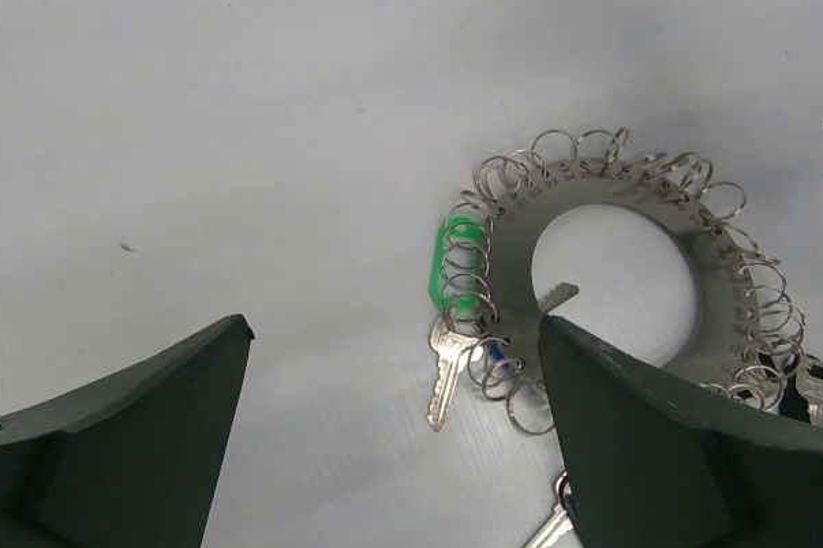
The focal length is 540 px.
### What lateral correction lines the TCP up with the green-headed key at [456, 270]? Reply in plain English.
The lateral shift required before the jaws line up with the green-headed key at [456, 270] is 2.9 cm right.

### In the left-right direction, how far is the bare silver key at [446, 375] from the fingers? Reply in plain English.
To be in line with the bare silver key at [446, 375], the fingertips should slide 2.4 cm right.

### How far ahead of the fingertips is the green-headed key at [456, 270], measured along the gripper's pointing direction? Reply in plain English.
Along the tool axis, the green-headed key at [456, 270] sits beyond the tool tip by 7.6 cm.

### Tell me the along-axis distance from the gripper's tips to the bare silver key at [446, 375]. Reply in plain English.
The axial distance from the jaws to the bare silver key at [446, 375] is 3.0 cm.

